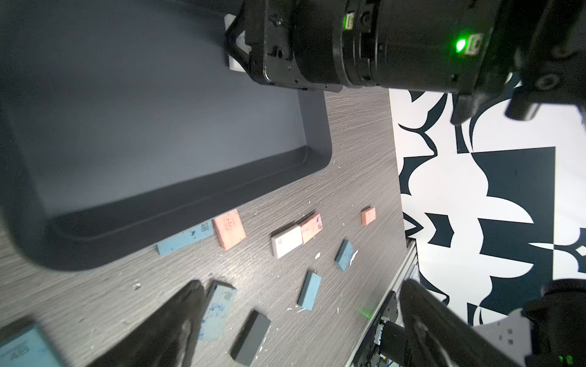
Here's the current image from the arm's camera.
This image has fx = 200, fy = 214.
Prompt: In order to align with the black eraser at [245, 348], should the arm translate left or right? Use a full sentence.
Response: In the photo, the black eraser at [245, 348] is found to the left of the gripper.

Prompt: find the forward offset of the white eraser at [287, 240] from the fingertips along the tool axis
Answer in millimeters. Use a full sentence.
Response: The gripper's remaining advance to be level with the white eraser at [287, 240] is 141 millimeters.

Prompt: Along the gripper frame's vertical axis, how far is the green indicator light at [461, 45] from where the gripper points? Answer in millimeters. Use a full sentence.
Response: For the arm to point straight at the green indicator light at [461, 45], its up/down shift in the tool frame is 95 millimeters up.

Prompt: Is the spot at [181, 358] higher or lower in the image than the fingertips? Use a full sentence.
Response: The spot at [181, 358] is lower in the image.

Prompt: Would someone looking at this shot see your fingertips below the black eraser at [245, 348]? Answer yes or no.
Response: No.

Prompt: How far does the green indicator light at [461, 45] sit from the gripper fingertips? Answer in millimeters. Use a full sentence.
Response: From the end effector fingertips to the green indicator light at [461, 45] it is 118 millimeters.

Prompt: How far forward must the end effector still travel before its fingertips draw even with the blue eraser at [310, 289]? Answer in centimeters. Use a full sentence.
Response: The approach depth from the fingertips to the blue eraser at [310, 289] is about 13.3 centimeters.

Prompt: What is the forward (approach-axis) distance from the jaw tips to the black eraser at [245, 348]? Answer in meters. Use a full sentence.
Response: Projected onto the approach axis, the distance from the fingertips to the black eraser at [245, 348] comes to 0.055 meters.

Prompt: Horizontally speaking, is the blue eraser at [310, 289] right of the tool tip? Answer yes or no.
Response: Yes

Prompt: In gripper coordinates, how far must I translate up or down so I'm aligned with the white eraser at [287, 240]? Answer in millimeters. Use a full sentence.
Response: The up/down offset of the white eraser at [287, 240] from the tool axis, in the end effector's frame, is 102 millimeters down.

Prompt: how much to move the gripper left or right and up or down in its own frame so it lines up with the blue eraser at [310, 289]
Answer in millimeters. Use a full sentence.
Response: The alignment correction needed for the blue eraser at [310, 289] in gripper coordinates is 18 millimeters right and 182 millimeters down.

